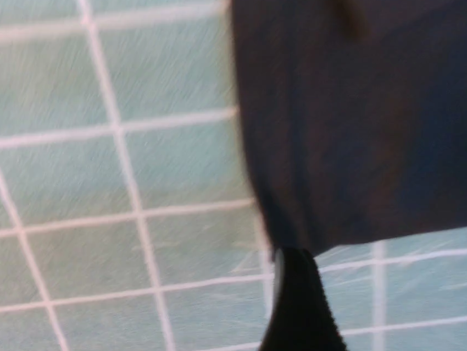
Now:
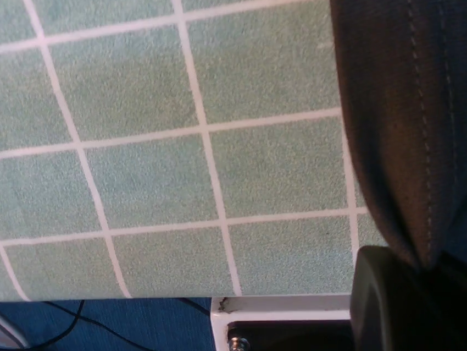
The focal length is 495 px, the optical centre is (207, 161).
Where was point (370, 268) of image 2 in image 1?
on the gripper
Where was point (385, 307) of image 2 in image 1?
on the gripper
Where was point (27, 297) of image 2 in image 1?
out of view
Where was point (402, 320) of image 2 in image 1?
on the gripper
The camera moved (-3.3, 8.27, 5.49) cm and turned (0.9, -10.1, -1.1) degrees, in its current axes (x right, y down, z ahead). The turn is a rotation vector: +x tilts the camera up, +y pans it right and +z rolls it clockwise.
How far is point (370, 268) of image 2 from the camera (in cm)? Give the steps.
Same point in image 1: it moves with the camera, so can't triangulate
Depth by eye ≈ 10.6 cm
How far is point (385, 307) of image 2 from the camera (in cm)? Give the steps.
Same point in image 1: it moves with the camera, so can't triangulate
Depth by eye ≈ 9.3 cm
